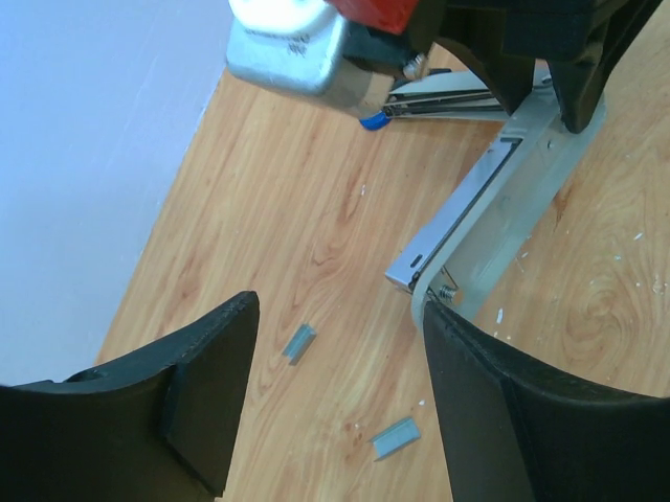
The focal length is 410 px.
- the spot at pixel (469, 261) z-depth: 18.5 cm
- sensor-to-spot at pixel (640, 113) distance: 22.0 cm
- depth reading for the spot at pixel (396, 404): 25.9 cm
